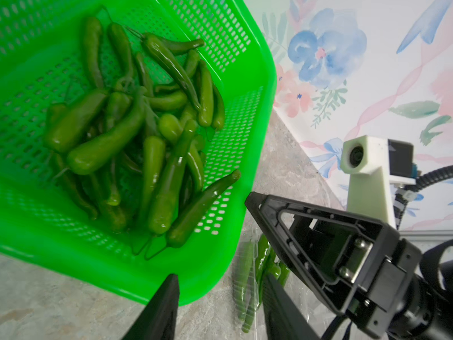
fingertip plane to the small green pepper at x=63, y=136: 8.4 cm.
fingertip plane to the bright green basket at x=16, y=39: 13.0 cm.
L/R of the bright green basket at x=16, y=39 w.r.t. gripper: Left.
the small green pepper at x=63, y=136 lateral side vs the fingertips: Left.
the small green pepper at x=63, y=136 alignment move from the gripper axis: Left 12.5 cm; up 4.4 cm.
